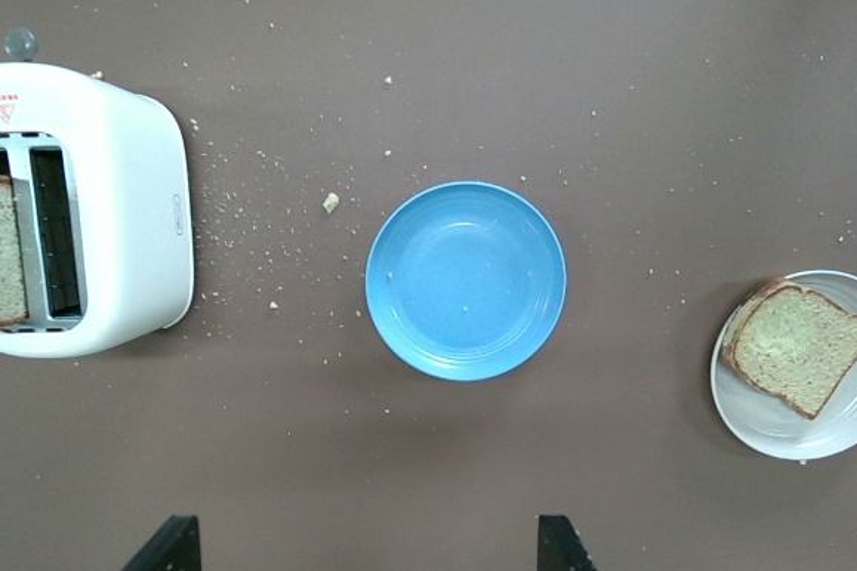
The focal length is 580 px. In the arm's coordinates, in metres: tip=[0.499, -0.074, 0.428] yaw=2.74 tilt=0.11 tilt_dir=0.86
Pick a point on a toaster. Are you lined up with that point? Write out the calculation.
Toaster: pixel (92, 153)
Where the gripper would land: (411, 290)
Gap right in the image ≈ -0.230 m
Gap up in the image ≈ 0.132 m
Image right, in the arm's axes = (cos(yaw), sin(yaw)) = (cos(2.74), sin(2.74)) = (-0.920, 0.391)
Image up, in the arm's axes = (-sin(yaw), cos(yaw)) = (-0.391, -0.920)
Move = gap right * image right + gap up * image up = -0.230 * (-0.920, 0.391) + 0.132 * (-0.391, -0.920) = (0.160, -0.211) m
New position = tip + move = (0.499, -0.074) + (0.160, -0.211) = (0.659, -0.285) m
Distance to move = sqrt(0.160^2 + (-0.211)^2) = 0.265 m
Lined up (within 0.02 m)? 0.265 >= 0.02, so no
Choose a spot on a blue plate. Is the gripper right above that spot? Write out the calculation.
Blue plate: pixel (466, 271)
Where the gripper would land: (411, 290)
Gap right in the image ≈ 0.056 m
Gap up in the image ≈ 0.018 m
Image right, in the arm's axes = (cos(yaw), sin(yaw)) = (cos(2.74), sin(2.74)) = (-0.920, 0.391)
Image up, in the arm's axes = (-sin(yaw), cos(yaw)) = (-0.391, -0.920)
Move = gap right * image right + gap up * image up = 0.056 * (-0.920, 0.391) + 0.018 * (-0.391, -0.920) = (-0.059, 0.005) m
New position = tip + move = (0.499, -0.074) + (-0.059, 0.005) = (0.440, -0.069) m
Distance to move = sqrt((-0.059)^2 + 0.005^2) = 0.059 m
Lined up (within 0.02 m)? 0.059 >= 0.02, so no
